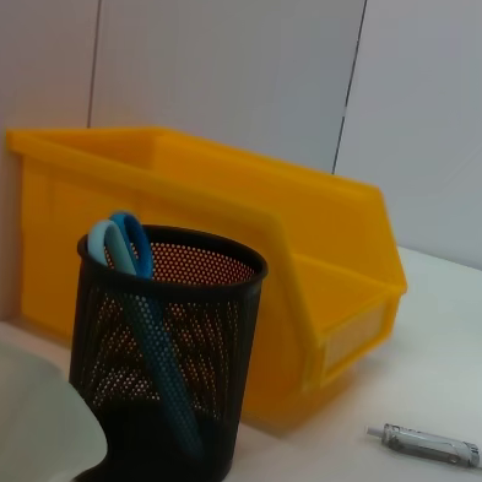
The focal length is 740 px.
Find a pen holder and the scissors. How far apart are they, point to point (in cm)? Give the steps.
Pen holder: pixel (164, 341), depth ~ 30.9 cm
Scissors: pixel (120, 233), depth ~ 33.2 cm
Offset across the image ~ 5.2 cm
Depth offset = 33.2 - 30.9 = 2.3 cm
Straight-line distance = sqrt(offset across the image**2 + depth offset**2) = sqrt(5.2**2 + 2.3**2) = 5.7 cm
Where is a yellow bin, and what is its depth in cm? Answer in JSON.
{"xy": [319, 227], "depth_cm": 50.9}
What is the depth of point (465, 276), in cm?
78.6
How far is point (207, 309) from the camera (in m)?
0.308
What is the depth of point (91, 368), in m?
0.321
